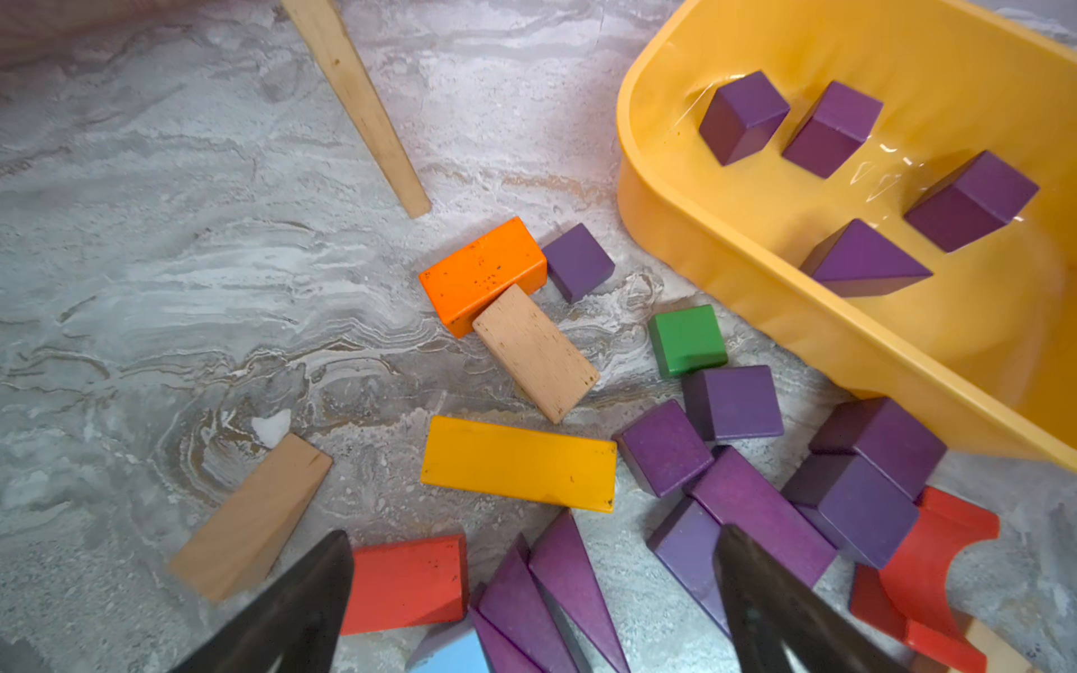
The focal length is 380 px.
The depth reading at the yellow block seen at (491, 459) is 178 millimeters.
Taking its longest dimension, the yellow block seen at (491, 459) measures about 89 millimeters.
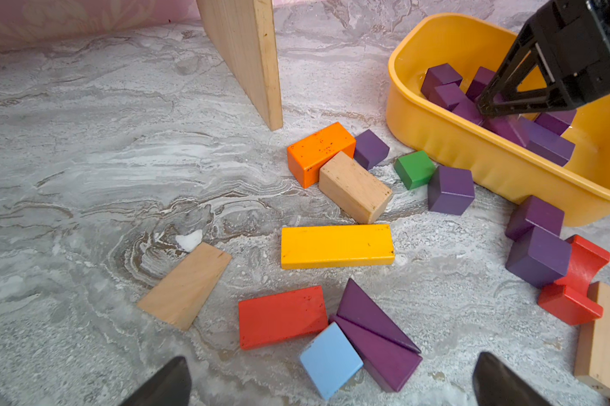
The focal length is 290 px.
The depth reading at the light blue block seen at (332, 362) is 177 millimeters.
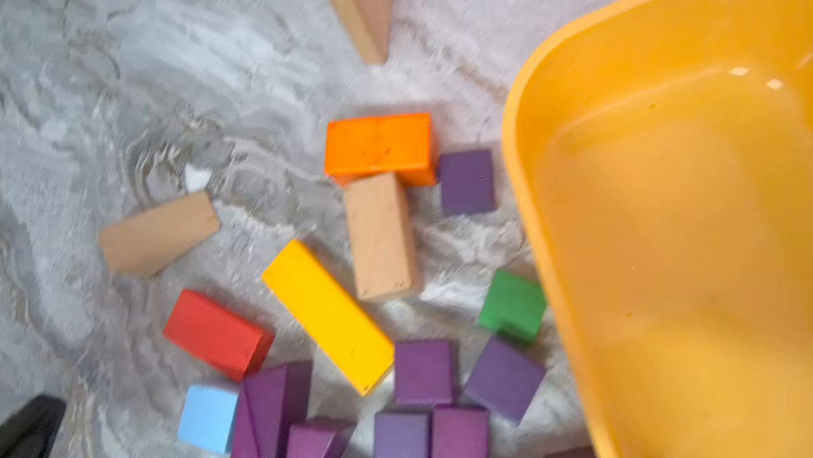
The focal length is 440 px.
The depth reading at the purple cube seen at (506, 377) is 206 millimeters.
